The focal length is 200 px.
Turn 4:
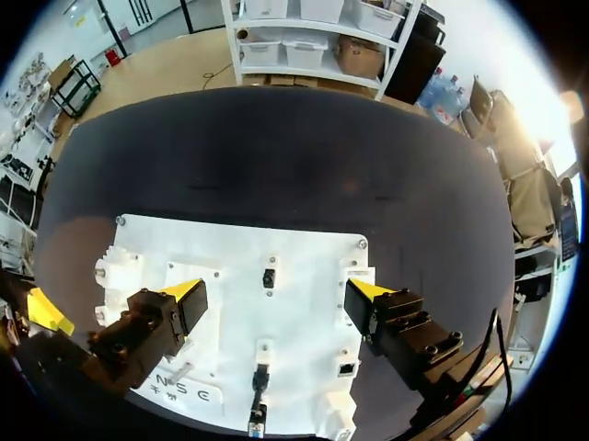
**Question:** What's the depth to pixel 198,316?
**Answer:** 0.092 metres

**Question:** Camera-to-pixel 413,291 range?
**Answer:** 0.168 metres

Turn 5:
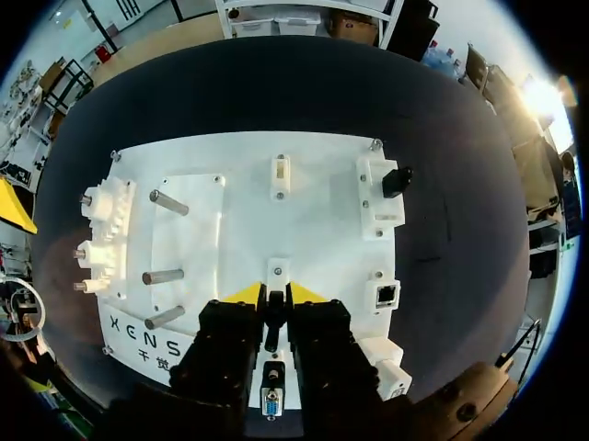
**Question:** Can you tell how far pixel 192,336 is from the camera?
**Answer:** 0.124 metres

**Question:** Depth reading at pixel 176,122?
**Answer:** 0.172 metres

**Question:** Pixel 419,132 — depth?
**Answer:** 0.165 metres

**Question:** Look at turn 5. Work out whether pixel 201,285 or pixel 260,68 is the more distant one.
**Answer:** pixel 260,68

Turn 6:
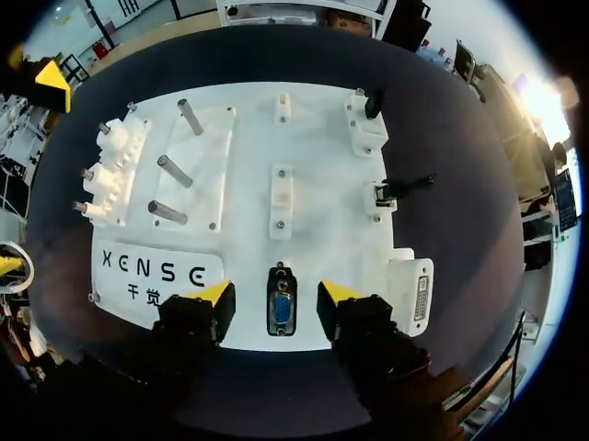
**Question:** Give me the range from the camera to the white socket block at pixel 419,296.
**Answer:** 0.076 metres

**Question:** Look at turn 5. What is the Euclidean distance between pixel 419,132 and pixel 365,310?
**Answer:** 0.192 metres

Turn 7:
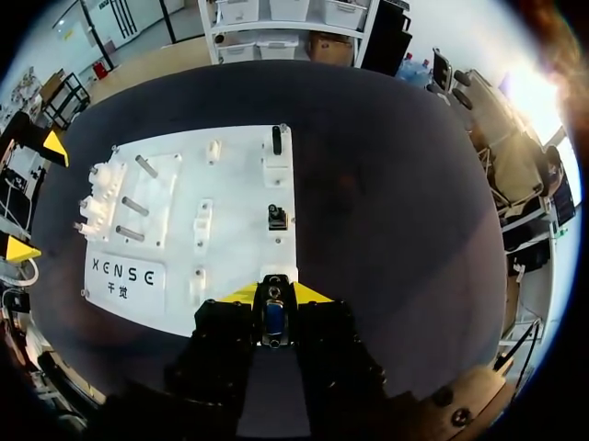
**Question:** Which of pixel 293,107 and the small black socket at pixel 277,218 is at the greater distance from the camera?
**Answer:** pixel 293,107

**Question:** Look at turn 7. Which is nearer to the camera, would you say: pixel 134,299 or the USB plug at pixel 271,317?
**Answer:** the USB plug at pixel 271,317

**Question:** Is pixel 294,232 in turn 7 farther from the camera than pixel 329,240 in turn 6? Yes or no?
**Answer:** yes

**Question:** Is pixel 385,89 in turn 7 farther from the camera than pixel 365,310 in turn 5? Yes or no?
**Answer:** yes

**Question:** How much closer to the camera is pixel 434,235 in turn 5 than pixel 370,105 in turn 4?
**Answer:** 0.108 metres

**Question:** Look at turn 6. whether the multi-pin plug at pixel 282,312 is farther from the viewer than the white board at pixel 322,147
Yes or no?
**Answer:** no

